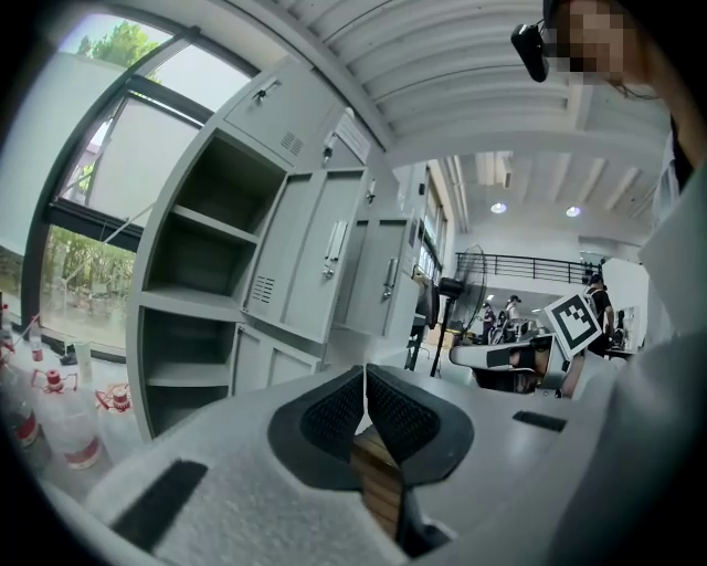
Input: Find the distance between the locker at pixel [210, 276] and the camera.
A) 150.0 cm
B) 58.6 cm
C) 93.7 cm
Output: B)
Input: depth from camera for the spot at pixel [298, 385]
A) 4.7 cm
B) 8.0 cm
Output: B)
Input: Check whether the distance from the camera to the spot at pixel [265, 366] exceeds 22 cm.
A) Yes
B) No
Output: A)
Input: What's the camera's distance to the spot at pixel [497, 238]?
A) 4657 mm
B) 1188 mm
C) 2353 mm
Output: A)
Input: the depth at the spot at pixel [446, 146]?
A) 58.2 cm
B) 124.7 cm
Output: B)
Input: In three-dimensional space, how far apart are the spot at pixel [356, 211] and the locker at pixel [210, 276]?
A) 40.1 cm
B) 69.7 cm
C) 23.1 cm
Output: B)
